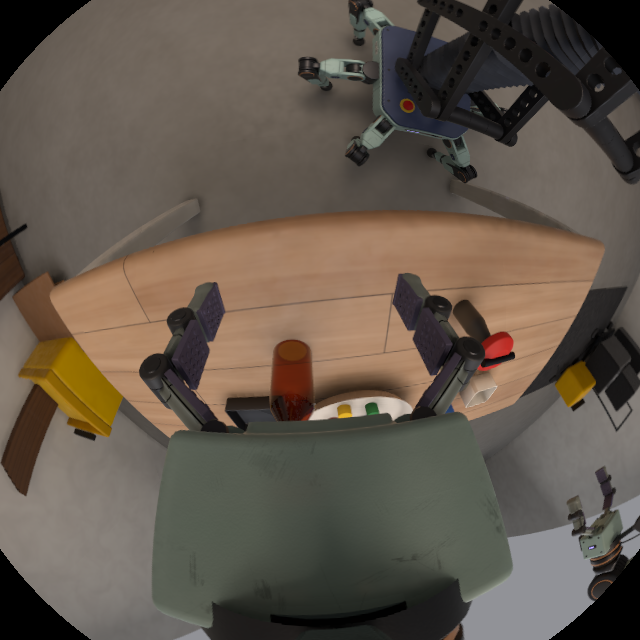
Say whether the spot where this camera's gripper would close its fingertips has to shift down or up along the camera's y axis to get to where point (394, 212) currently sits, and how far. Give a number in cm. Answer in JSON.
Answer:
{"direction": "up", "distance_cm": 11.2}

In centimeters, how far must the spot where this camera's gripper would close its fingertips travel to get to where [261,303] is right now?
18.3

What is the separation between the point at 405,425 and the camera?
5.0 cm

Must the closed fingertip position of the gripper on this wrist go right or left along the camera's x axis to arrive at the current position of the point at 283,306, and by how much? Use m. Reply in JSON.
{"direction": "left", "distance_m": 0.042}

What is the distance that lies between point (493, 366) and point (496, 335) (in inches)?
1.93

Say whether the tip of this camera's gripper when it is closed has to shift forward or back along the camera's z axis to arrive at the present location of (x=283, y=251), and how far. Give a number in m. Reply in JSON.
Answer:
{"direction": "forward", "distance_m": 0.125}

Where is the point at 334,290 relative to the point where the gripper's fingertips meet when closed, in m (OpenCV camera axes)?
(0.025, -0.021, 0.164)

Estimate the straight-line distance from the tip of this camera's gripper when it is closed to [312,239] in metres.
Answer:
0.139

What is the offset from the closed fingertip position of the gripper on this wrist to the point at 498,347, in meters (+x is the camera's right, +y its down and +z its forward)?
(0.233, 0.052, 0.102)

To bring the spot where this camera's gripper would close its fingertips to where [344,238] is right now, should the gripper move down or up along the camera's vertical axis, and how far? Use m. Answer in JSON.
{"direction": "up", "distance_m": 0.076}

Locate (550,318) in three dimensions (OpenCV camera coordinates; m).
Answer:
(0.561, -0.004, 0.383)

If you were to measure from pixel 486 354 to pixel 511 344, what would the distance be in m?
0.045

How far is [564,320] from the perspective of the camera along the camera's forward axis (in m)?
0.397

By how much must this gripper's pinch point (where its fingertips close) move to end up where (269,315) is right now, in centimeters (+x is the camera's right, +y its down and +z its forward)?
(-6.3, 1.1, 18.2)

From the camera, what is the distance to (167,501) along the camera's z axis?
0.107 ft

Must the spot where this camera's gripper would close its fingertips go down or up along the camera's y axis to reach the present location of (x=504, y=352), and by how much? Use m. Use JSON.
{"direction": "down", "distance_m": 0.060}

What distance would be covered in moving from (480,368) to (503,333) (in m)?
0.058

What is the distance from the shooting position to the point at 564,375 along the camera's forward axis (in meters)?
2.130

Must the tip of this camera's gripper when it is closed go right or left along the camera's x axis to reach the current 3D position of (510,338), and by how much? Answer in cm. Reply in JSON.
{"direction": "right", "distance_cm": 25.5}

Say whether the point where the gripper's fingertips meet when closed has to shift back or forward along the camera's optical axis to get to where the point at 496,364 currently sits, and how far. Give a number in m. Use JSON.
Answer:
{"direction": "forward", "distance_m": 0.121}
